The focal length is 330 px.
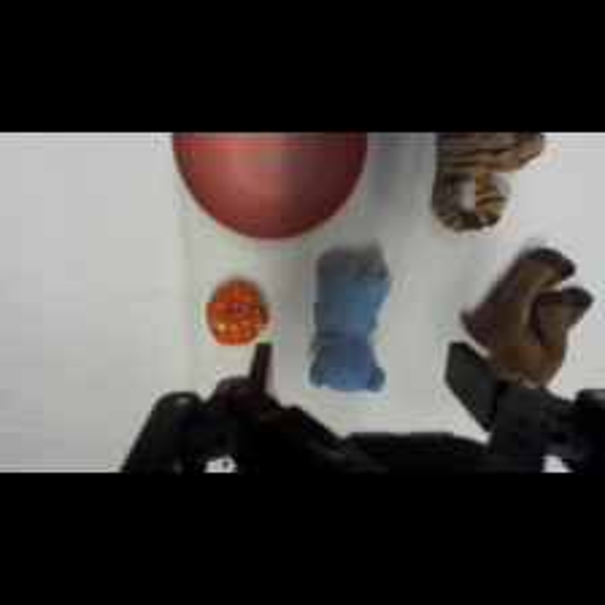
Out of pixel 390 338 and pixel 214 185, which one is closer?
pixel 214 185

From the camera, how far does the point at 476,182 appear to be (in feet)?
1.002

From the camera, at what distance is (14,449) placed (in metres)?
0.484

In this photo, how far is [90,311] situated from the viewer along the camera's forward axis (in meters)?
0.407

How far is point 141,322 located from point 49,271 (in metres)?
0.120

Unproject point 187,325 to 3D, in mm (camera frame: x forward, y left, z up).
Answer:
(411, 146, -24)

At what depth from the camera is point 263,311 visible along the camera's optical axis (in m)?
0.363

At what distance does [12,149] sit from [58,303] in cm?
17.4

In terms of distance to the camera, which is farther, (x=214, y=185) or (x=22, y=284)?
(x=22, y=284)

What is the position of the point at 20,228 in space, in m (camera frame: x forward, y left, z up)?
(0.374, 0.325, 0.090)

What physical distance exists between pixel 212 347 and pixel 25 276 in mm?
236

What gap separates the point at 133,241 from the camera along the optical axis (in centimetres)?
37.7

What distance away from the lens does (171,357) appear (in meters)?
0.426

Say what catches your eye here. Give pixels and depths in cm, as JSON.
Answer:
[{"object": "brown plush toy", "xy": [530, 314], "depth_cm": 37.4}, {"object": "blue soft toy", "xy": [349, 322], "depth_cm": 35.0}, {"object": "red ball", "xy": [236, 311], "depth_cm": 35.2}, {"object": "pink bowl", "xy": [271, 179], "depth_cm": 34.6}, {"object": "tiger-striped toy", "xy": [479, 176], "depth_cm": 30.2}]

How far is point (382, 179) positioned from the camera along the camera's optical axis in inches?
13.85

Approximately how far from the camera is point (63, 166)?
35.2 centimetres

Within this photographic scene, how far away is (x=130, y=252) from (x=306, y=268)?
20.6 centimetres

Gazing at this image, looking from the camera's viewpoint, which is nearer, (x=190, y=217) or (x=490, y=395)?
(x=490, y=395)
